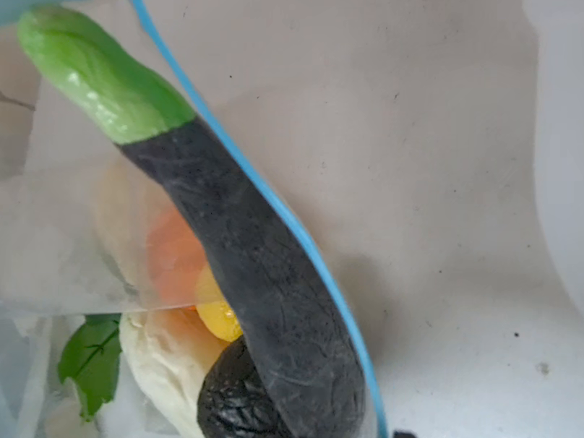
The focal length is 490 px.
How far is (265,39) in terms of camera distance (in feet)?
1.031

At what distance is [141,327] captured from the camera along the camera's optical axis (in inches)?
10.91

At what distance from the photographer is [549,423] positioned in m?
0.171

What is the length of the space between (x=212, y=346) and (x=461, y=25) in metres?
0.187

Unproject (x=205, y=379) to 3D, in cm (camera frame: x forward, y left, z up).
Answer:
(22.0, 3.5, -6.4)

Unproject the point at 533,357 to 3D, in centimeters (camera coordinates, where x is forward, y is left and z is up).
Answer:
(17.7, -9.2, -4.9)

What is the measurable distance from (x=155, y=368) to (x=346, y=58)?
7.15 inches

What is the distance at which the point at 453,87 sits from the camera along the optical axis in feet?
0.691

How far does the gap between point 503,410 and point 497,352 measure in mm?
20

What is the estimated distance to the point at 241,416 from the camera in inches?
7.94

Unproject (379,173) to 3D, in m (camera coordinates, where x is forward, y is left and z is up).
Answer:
(0.237, -0.045, 0.022)

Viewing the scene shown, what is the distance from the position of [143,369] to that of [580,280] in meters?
0.236

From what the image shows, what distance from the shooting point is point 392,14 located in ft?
0.790

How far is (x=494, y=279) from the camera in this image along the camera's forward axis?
190mm

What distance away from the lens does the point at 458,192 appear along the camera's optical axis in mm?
205

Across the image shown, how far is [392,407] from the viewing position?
0.720ft

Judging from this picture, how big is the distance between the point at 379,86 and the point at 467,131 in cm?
5.7
